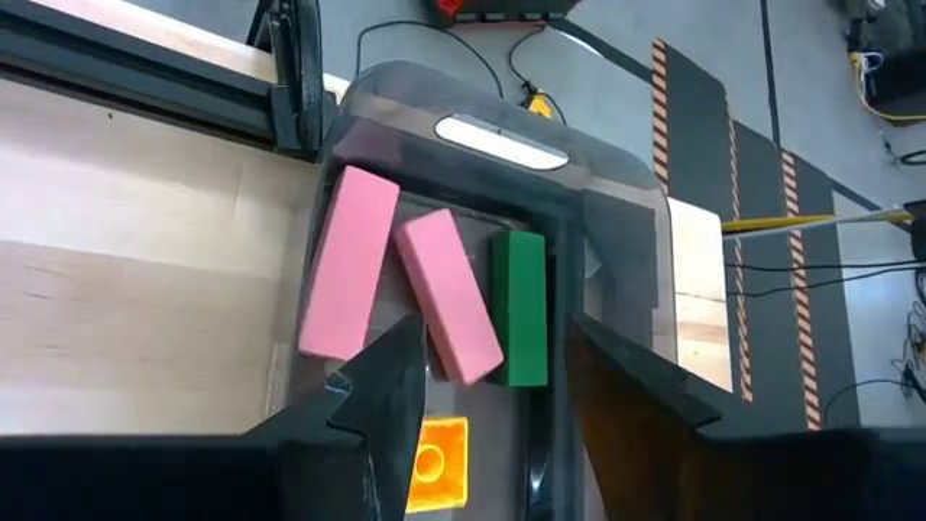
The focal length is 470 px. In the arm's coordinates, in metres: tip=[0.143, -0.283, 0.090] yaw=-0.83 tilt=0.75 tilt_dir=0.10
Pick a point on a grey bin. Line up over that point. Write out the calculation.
Grey bin: at (608, 217)
Going straight down, the gripper lands at: (364, 348)
Offset right in the picture ≈ 0.125 m
Offset up in the picture ≈ 0.071 m
Picture right, in the arm's axes = (cos(yaw), sin(yaw)) = (cos(-0.83), sin(-0.83)) = (0.675, -0.738)
Picture up, in the arm's axes = (-sin(yaw), cos(yaw)) = (0.738, 0.675)
Move = offset right · picture right + offset up · picture up = 0.125 · (0.675, -0.738) + 0.071 · (0.738, 0.675) = (0.137, -0.044) m
Target = tip + move = (0.143, -0.283) + (0.137, -0.044) = (0.280, -0.327) m
Distance to move = √(0.137² + (-0.044)²) = 0.144 m
Already lined up (within 0.02 m)? 0.144 ≥ 0.02, so no
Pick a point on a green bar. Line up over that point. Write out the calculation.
Green bar: at (517, 307)
Going straight down, the gripper lands at: (364, 348)
Offset right in the picture ≈ 0.068 m
Offset up in the picture ≈ 0.019 m
Picture right, in the arm's axes = (cos(yaw), sin(yaw)) = (cos(-0.83), sin(-0.83)) = (0.675, -0.738)
Picture up, in the arm's axes = (-sin(yaw), cos(yaw)) = (0.738, 0.675)
Move = offset right · picture right + offset up · picture up = 0.068 · (0.675, -0.738) + 0.019 · (0.738, 0.675) = (0.060, -0.037) m
Target = tip + move = (0.143, -0.283) + (0.060, -0.037) = (0.203, -0.320) m
Distance to move = √(0.060² + (-0.037)²) = 0.070 m
Already lined up (within 0.02 m)? 0.070 ≥ 0.02, so no
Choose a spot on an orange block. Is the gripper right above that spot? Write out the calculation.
Orange block: at (433, 462)
Going straight down, the gripper lands at: (364, 348)
Offset right in the picture ≈ 0.022 m
Offset up in the picture ≈ -0.044 m
Picture right, in the arm's axes = (cos(yaw), sin(yaw)) = (cos(-0.83), sin(-0.83)) = (0.675, -0.738)
Picture up, in the arm's axes = (-sin(yaw), cos(yaw)) = (0.738, 0.675)
Move = offset right · picture right + offset up · picture up = 0.022 · (0.675, -0.738) + (-0.044) · (0.738, 0.675) = (-0.018, -0.046) m
Target = tip + move = (0.143, -0.283) + (-0.018, -0.046) = (0.125, -0.329) m
Distance to move = √((-0.018)² + (-0.046)²) = 0.049 m
Lined up (within 0.02 m)? 0.049 ≥ 0.02, so no
